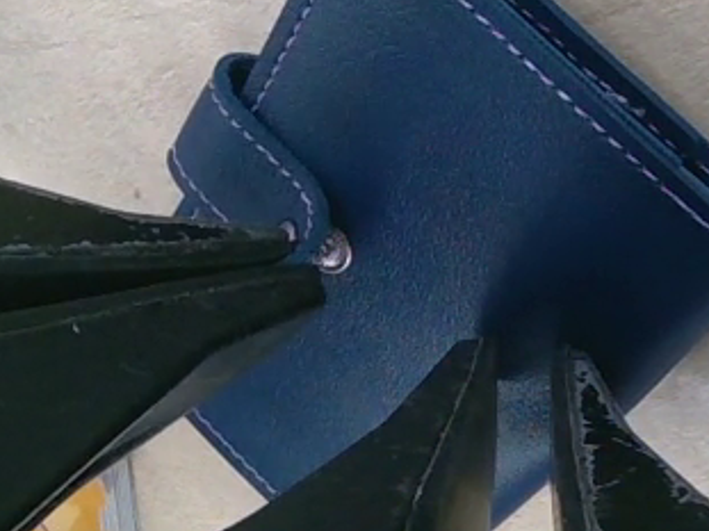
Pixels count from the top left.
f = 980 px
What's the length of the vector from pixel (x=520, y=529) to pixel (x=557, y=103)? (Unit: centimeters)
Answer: About 8.6 centimeters, straight-line.
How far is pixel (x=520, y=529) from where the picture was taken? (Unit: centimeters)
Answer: About 17.9 centimeters from the camera.
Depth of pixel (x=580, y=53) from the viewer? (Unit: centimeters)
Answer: I'd estimate 13.1 centimeters.
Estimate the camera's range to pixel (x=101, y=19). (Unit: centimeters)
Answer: I'd say 19.3 centimeters.
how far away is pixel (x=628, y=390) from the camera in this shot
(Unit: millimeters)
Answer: Maybe 141 millimeters.
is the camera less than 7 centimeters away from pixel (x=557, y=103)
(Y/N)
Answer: N
